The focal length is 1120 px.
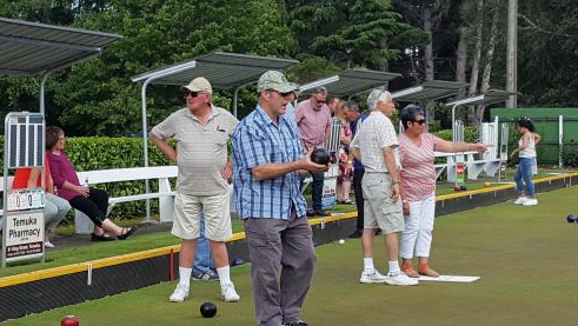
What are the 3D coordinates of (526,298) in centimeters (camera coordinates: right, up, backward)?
(184, -105, -870)

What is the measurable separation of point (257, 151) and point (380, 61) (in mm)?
40432

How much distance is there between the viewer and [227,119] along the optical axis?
880 cm

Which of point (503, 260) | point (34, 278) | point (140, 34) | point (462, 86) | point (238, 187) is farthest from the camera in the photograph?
point (140, 34)

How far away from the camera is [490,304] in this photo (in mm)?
8434

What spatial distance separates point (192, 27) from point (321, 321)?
27961mm

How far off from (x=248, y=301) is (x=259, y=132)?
7.06ft

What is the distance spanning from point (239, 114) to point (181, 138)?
27911 mm

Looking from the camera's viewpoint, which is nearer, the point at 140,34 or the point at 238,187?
the point at 238,187

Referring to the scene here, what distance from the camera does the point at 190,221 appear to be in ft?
28.5

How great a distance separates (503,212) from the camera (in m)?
17.4

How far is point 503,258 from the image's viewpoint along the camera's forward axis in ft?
37.4

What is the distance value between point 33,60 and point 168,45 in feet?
76.8

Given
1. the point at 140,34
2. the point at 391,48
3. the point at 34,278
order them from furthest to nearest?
the point at 391,48, the point at 140,34, the point at 34,278

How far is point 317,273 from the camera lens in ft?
34.2

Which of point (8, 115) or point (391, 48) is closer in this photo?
point (8, 115)

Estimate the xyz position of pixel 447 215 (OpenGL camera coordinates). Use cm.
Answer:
(238, -79, -1689)

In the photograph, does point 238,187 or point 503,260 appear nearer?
point 238,187

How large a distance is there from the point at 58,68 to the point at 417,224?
13.6 ft

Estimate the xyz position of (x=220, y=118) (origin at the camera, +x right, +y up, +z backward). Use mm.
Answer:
(-533, 349, -8778)

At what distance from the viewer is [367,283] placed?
31.7ft

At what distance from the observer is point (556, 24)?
45.1 m

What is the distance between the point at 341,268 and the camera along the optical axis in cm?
1077
